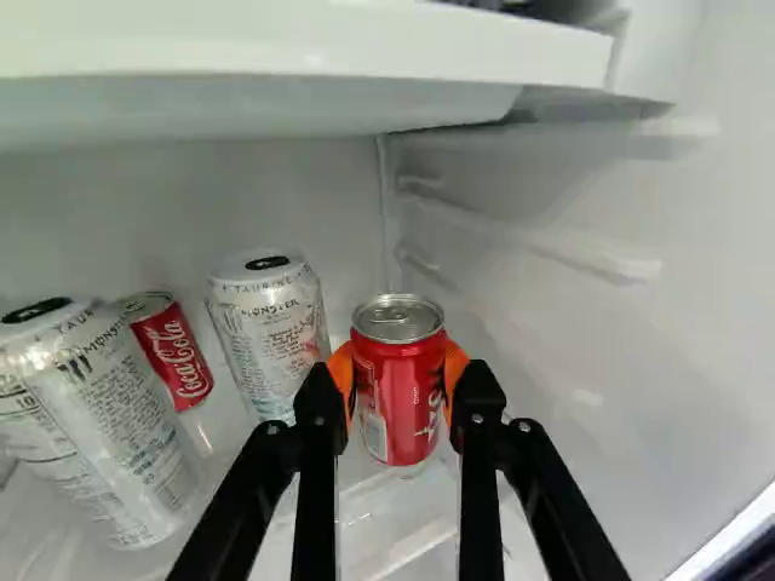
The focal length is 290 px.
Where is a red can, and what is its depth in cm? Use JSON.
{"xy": [396, 333], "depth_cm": 15.4}
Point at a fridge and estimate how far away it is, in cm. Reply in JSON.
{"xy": [550, 172], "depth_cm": 17.1}
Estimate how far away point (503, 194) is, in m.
0.206
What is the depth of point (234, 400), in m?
0.341
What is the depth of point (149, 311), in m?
0.232
